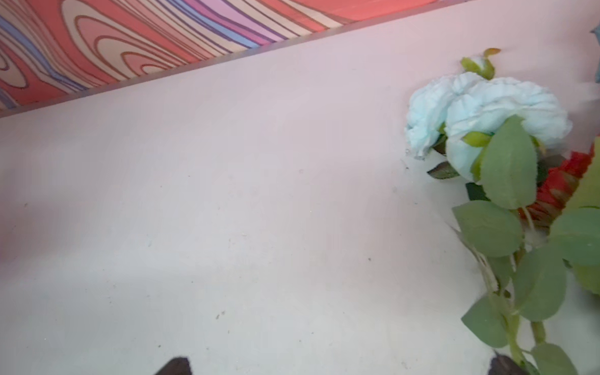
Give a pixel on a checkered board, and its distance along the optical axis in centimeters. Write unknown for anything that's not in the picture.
unknown
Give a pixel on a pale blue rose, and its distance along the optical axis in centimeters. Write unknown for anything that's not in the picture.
(x=489, y=113), 20.8 centimetres
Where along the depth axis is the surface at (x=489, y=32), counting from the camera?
From the lens, the surface at (x=489, y=32) is about 33.0 centimetres away.
